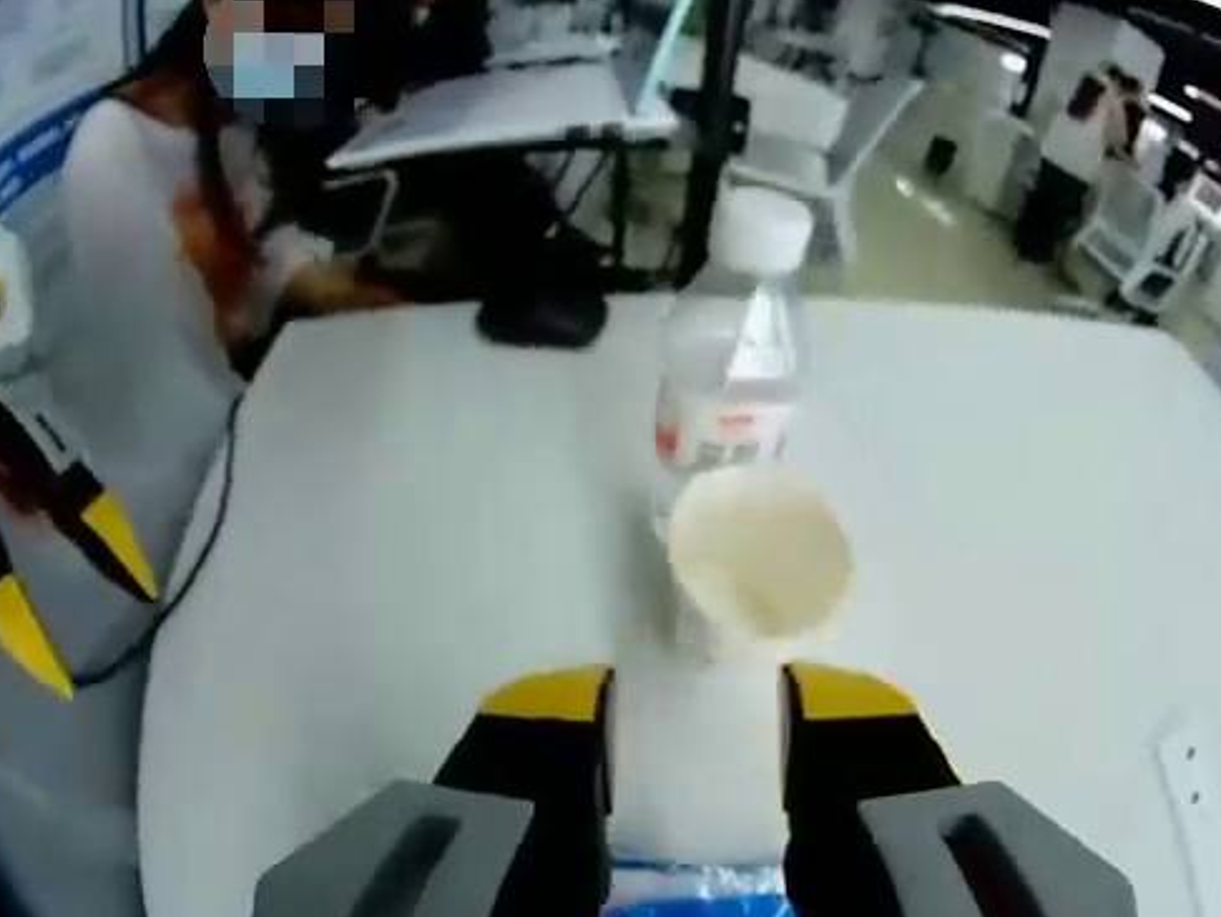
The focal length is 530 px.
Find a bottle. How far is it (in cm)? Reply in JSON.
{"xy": [737, 330], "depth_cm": 17.7}
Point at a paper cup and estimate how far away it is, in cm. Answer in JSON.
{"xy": [759, 553], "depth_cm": 18.8}
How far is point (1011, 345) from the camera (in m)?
0.454
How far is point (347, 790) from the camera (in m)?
0.156
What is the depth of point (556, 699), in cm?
8.7
